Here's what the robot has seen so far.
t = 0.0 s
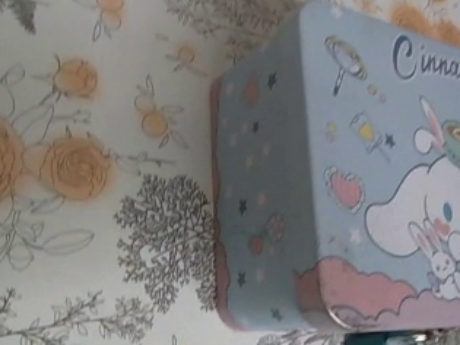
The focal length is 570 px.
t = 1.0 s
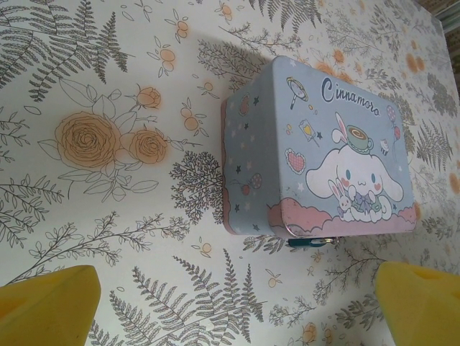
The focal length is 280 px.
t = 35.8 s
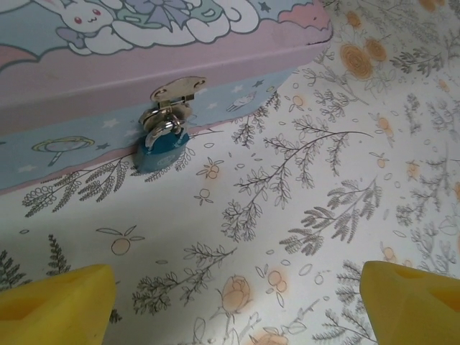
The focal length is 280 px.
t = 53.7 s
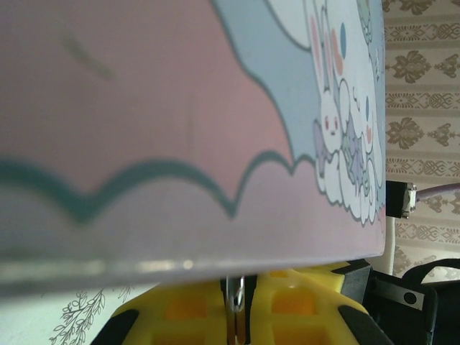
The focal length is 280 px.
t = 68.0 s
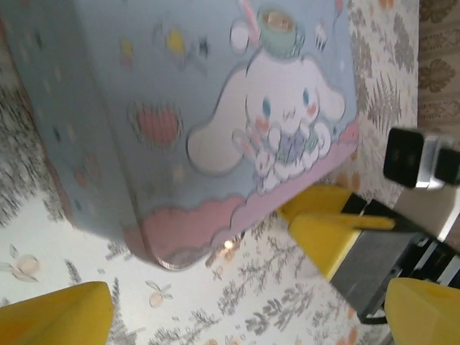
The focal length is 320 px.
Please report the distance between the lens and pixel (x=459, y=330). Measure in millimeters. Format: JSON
{"value_mm": 61}

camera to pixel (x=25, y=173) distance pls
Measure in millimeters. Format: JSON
{"value_mm": 140}

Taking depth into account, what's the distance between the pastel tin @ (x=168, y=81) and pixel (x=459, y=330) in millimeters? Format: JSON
{"value_mm": 100}

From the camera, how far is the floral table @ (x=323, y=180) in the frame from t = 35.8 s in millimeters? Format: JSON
{"value_mm": 201}

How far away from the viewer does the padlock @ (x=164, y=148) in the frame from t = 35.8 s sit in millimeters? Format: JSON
{"value_mm": 131}

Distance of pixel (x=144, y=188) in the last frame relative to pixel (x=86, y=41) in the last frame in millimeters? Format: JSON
{"value_mm": 44}

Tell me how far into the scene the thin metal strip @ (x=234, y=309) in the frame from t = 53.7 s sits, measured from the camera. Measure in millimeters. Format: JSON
{"value_mm": 69}

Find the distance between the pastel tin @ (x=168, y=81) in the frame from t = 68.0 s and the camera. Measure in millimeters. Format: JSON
{"value_mm": 103}

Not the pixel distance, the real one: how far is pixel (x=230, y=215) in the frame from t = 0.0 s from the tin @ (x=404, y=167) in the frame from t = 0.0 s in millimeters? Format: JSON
{"value_mm": 77}

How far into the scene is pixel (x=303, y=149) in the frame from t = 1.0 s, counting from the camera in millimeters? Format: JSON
{"value_mm": 194}

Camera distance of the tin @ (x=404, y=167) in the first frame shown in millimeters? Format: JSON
{"value_mm": 226}

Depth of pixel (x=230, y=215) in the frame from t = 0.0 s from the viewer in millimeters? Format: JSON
{"value_mm": 250}

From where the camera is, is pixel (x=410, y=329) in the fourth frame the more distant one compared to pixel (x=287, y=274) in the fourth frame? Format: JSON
{"value": true}

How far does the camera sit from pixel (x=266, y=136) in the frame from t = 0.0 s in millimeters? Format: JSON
{"value_mm": 229}

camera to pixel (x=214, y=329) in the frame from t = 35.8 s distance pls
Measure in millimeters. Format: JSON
{"value_mm": 141}

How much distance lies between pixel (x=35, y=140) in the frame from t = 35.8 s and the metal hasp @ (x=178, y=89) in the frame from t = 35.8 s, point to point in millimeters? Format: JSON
{"value_mm": 51}

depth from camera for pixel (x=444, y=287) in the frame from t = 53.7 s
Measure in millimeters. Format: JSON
{"value_mm": 193}

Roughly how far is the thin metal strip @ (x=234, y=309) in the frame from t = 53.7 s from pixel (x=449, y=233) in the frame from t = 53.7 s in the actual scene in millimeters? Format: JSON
{"value_mm": 699}

